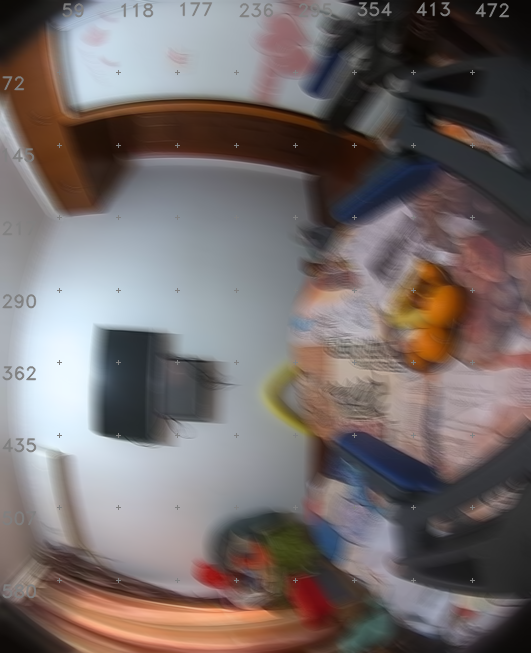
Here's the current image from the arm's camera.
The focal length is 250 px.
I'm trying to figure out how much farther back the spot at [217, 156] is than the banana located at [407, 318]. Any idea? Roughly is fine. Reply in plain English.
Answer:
My estimate is 1.59 m.
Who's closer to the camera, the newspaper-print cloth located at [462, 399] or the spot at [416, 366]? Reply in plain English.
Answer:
That's the newspaper-print cloth located at [462, 399].
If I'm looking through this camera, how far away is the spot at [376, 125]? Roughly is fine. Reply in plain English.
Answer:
About 1.04 m.
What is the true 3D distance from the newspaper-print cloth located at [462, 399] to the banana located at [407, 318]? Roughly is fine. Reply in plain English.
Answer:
roughly 0.18 m
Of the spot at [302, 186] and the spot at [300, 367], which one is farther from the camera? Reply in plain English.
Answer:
The spot at [302, 186] is further away.
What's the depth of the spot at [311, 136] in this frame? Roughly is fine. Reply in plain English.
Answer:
Roughly 1.75 m.
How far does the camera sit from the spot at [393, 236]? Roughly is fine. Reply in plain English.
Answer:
Around 0.49 m.
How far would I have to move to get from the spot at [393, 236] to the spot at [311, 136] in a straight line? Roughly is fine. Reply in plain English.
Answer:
About 1.96 m apart.
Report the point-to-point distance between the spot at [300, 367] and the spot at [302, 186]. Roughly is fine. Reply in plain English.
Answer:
Roughly 2.12 m.
